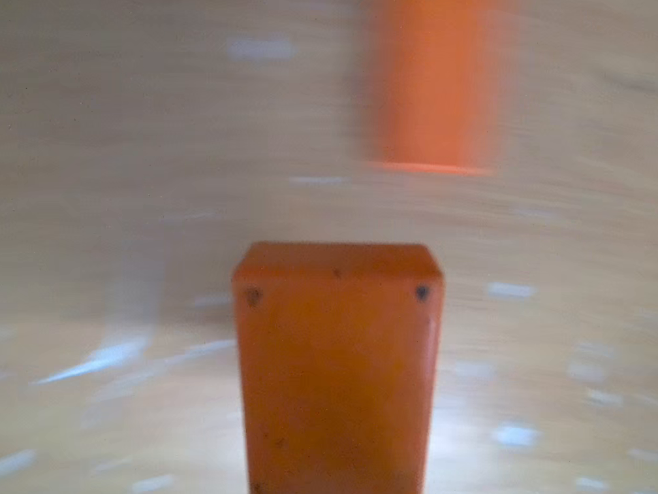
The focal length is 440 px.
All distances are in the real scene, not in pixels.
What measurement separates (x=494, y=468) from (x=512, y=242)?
0.265ft

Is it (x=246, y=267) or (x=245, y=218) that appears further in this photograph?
(x=245, y=218)

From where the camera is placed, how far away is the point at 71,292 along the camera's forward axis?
13.3cm

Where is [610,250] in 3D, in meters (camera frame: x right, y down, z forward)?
(0.096, 0.002, 0.153)

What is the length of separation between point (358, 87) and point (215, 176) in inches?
1.91

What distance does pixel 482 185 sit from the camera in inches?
5.66

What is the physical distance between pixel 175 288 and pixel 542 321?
12.5cm

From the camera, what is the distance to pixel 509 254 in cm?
14.8

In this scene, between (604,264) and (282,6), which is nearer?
(282,6)

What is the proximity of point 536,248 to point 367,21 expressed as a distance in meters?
0.085

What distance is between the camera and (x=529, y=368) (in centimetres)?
15.5

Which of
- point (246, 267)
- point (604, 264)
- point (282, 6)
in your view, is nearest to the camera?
point (246, 267)

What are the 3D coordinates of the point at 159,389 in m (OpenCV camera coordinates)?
(-0.056, 0.044, 0.140)

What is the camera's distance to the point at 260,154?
13.4 centimetres

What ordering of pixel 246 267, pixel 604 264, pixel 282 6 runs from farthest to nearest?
pixel 604 264, pixel 282 6, pixel 246 267

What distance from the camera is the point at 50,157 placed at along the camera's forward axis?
127mm

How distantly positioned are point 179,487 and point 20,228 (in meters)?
0.093

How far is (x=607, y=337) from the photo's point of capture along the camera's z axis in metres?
0.157

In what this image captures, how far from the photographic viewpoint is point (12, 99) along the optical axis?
0.408ft

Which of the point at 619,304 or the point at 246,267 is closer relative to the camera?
the point at 246,267

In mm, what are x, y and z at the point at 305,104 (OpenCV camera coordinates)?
(-7, -38, 134)

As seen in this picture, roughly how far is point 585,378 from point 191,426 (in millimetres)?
143

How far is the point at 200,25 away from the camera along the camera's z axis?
0.128 metres
